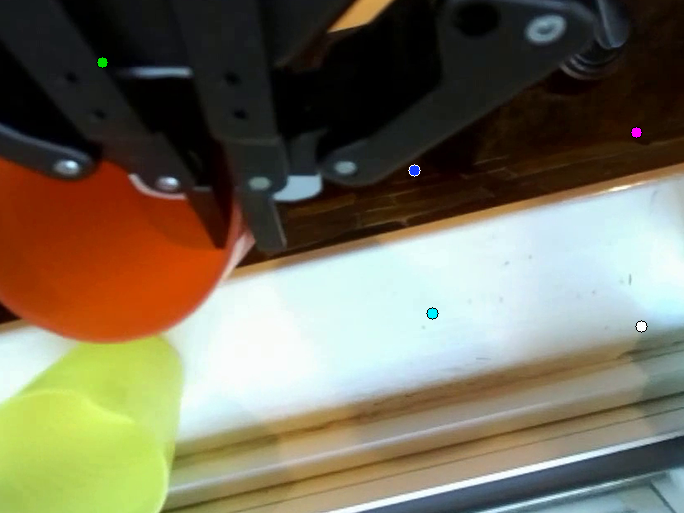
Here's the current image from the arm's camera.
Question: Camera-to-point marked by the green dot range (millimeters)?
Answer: 87 millimeters.

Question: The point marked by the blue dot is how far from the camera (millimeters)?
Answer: 590 millimeters.

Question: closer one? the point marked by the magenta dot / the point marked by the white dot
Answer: The point marked by the white dot.

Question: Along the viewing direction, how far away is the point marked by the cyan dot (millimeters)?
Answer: 319 millimeters.

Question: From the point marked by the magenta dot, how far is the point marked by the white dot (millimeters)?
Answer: 324 millimeters.

